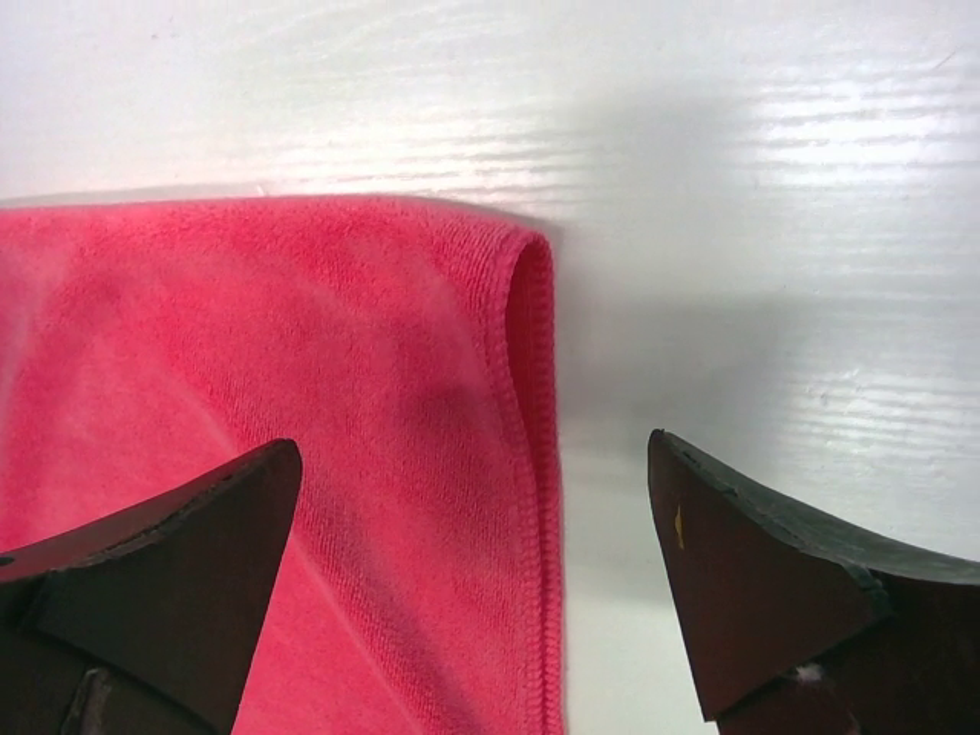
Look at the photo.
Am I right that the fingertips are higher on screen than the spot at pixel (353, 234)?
No.
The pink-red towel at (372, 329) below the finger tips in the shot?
No.
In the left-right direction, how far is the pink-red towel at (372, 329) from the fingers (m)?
0.029 metres to the left or so.
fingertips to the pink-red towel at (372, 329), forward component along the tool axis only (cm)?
4.1 centimetres more.
